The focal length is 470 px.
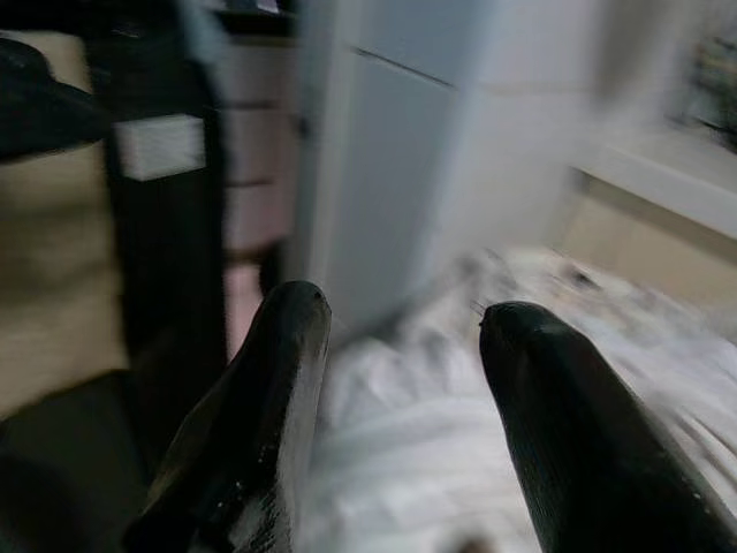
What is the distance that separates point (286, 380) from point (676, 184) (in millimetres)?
515

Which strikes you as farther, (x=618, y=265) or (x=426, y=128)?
(x=618, y=265)

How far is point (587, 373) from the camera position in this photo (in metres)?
0.069

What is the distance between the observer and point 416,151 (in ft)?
1.225

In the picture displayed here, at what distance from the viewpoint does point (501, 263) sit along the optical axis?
0.437 metres

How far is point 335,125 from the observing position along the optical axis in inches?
16.77

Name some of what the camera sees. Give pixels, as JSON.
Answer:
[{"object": "white clothes", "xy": [432, 432]}]

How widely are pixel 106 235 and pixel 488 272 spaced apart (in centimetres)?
36.3

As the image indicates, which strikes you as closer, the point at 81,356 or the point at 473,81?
the point at 473,81

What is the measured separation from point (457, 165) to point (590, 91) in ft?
0.753

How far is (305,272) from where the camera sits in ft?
1.768

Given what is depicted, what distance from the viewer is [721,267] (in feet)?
1.455

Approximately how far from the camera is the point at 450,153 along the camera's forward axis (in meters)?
0.403

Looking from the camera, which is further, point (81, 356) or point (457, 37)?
point (81, 356)

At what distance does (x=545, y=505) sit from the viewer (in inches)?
2.79

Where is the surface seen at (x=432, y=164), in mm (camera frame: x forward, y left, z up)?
(395, -57, 90)

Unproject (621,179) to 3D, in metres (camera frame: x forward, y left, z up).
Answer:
(0.491, -0.272, 0.096)

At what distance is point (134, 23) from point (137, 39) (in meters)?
0.013
